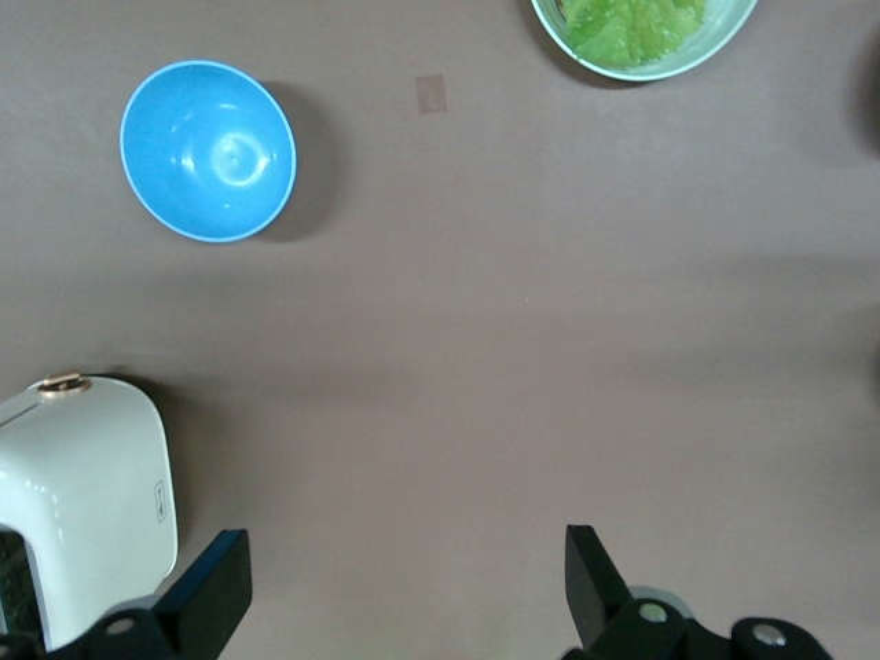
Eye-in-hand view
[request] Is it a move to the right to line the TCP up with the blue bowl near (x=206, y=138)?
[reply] No.
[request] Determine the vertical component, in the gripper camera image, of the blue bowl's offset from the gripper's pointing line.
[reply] Up: 20.5 cm.
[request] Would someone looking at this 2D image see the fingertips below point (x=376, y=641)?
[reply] No.
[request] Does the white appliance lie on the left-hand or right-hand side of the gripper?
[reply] Left.
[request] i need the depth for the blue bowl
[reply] 45.0 cm.
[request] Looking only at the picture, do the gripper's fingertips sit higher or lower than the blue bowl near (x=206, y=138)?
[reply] Lower.
